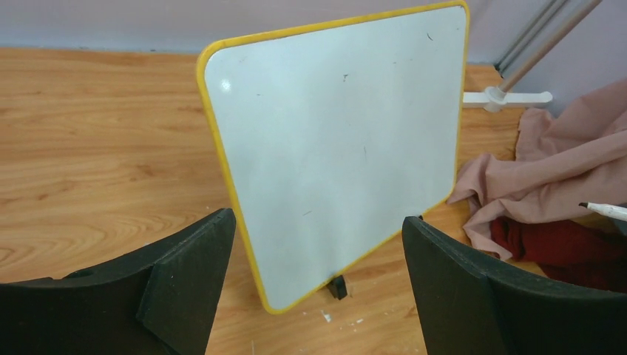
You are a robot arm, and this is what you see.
Is the marker at x=610, y=211 leftwards compared to the claw?
(A) No
(B) Yes
=> A
Would the gripper still be short of the blank board at x=332, y=95 after advancing 0.29 m in the direction it points?
(A) No
(B) Yes
=> A
Left/right offset of the blank board at x=332, y=95 with respect to the end effector?
=> right by 0.010 m
Along the approach direction, how far must the gripper still advance to reach the marker at x=610, y=211?
(A) 0.090 m
(B) 0.045 m
(C) 0.022 m
=> B
